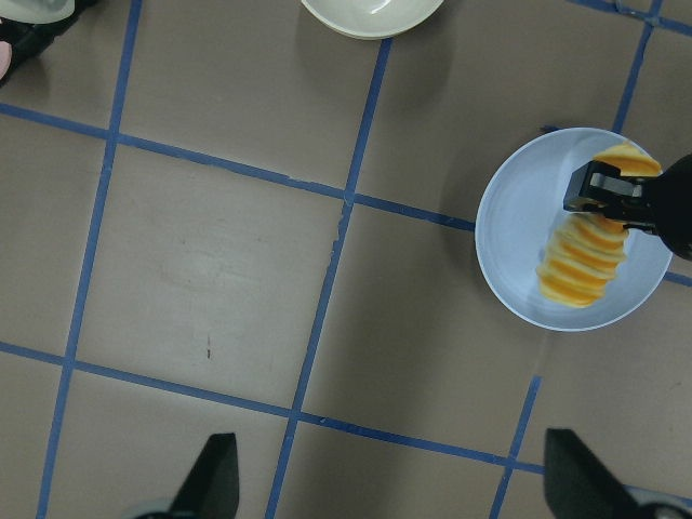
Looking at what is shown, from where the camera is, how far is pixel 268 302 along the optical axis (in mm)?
519

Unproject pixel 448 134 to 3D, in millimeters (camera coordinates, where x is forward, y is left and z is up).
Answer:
(500, -99, 127)

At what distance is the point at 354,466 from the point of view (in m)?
0.545

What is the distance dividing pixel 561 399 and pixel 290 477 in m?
0.306

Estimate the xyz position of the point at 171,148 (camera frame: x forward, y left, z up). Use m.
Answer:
(0.496, 0.175, 0.112)

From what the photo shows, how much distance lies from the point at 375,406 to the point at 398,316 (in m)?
0.101

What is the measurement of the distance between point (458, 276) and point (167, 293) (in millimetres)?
301

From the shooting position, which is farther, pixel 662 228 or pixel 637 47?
pixel 637 47

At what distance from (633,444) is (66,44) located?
28.26 inches

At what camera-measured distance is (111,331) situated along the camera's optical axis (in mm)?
519

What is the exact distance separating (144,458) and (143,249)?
0.746 ft

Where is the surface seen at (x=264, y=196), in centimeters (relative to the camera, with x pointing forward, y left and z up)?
(50.4, 8.5, 6.6)

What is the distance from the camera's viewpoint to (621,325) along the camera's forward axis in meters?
0.533

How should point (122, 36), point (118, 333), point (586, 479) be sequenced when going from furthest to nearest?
point (118, 333) → point (122, 36) → point (586, 479)

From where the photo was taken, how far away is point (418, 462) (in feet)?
1.792

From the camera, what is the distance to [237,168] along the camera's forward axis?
500 mm

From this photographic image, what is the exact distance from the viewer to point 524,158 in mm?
487

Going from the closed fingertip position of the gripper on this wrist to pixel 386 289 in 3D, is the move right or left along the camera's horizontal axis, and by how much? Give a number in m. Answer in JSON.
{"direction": "right", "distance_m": 0.027}

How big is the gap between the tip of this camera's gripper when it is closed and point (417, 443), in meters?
0.412

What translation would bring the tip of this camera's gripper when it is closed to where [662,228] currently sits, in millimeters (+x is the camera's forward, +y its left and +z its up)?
(164, -191, 79)

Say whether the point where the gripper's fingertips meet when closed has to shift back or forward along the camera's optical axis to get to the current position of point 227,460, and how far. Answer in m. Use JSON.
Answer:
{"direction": "back", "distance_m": 0.026}

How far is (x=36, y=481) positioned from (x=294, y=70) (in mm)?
513

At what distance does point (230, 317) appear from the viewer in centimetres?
52.0

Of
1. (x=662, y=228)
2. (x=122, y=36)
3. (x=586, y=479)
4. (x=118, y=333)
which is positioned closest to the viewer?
(x=586, y=479)

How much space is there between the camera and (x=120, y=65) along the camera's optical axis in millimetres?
484

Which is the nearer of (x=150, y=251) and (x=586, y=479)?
(x=586, y=479)

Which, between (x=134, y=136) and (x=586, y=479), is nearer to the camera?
(x=586, y=479)
